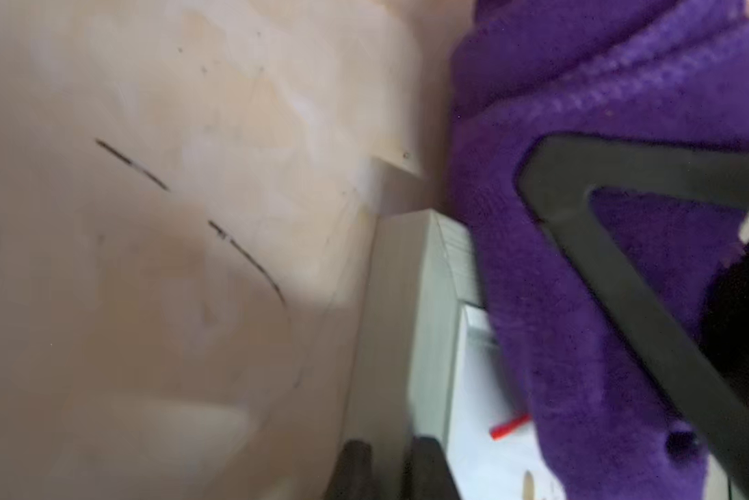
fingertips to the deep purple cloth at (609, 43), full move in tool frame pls Right 53 mm; up 71 mm; forward 49 mm.
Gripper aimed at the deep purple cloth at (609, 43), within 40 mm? No.
